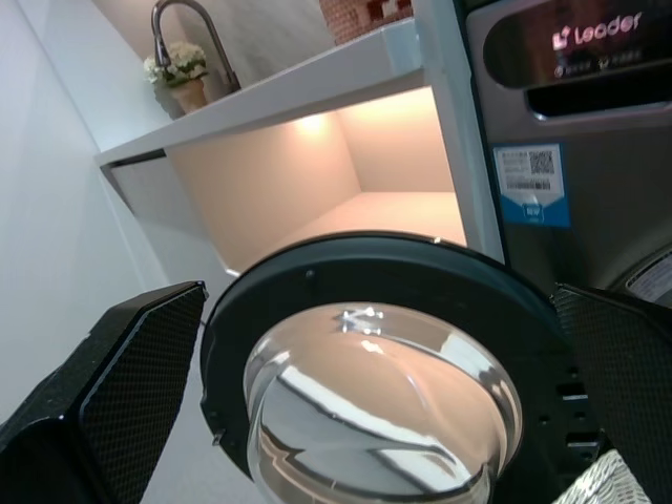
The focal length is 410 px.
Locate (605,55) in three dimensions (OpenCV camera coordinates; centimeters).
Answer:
(17.7, -13.2, 26.7)

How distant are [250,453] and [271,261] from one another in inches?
7.75

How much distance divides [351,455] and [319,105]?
1.165 feet

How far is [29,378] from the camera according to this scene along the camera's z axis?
1536 mm

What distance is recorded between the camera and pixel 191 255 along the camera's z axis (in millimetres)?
1228

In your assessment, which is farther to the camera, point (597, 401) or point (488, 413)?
point (488, 413)

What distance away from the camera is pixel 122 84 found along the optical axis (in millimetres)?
1490

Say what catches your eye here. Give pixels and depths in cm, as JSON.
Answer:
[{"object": "door", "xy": [378, 410], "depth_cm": 37.1}, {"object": "faucet", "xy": [159, 46], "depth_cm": 125.5}]

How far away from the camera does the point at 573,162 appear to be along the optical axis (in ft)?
1.03

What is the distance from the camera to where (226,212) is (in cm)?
100.7

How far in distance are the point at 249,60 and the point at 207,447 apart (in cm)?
116.9

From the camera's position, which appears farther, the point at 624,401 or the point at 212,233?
the point at 212,233

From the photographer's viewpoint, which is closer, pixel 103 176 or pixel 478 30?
pixel 478 30

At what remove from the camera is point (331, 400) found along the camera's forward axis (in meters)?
0.38

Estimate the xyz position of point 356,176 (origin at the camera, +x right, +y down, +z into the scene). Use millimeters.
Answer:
(63, -233, 1209)

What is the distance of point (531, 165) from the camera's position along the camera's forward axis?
0.34 meters

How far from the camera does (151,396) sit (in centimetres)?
8.1

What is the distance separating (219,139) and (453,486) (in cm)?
56.5
